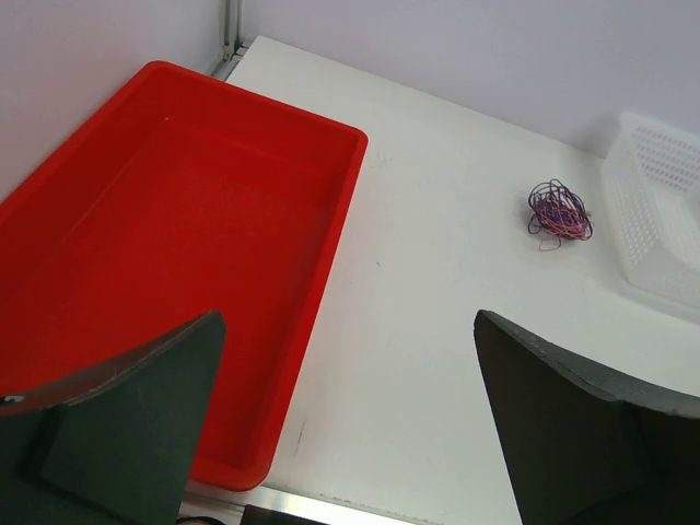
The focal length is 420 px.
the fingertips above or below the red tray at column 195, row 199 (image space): below
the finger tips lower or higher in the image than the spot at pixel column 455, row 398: higher
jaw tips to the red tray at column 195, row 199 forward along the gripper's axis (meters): 0.333
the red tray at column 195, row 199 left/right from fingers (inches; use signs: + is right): -7.2
